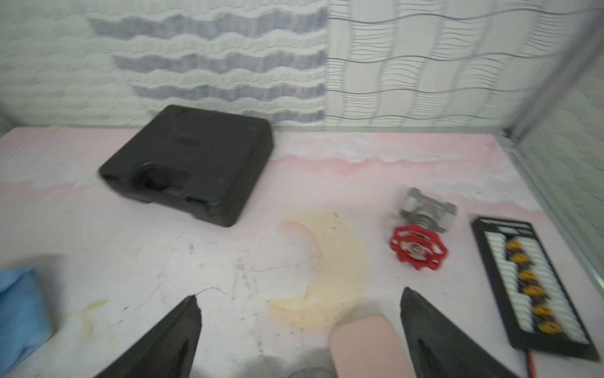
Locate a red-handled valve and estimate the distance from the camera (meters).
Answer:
(418, 245), 0.258 meters

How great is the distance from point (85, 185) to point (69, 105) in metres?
0.245

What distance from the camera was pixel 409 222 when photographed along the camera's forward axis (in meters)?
0.319

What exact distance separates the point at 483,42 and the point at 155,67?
59.1 cm

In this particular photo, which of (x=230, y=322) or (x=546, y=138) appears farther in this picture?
(x=546, y=138)

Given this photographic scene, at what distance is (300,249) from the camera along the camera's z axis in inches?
12.13

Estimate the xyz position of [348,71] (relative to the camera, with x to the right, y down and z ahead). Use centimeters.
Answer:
(9.2, -19.8, 39.1)

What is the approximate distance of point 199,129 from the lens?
377 millimetres

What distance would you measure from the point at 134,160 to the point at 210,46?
0.750ft

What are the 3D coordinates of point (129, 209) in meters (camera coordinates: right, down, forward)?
(-0.293, 0.038, 0.366)

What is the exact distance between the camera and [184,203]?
1.001ft

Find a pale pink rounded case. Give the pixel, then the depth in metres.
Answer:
[363,346], 0.214 metres

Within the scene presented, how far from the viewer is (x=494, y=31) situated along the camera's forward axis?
0.332 meters

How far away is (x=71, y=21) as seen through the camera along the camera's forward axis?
381mm

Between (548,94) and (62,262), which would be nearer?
(62,262)

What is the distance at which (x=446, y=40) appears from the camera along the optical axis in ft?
1.135

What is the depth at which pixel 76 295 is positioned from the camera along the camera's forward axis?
0.941ft

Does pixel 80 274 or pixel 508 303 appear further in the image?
pixel 80 274

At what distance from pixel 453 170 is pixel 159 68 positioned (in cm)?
59.0
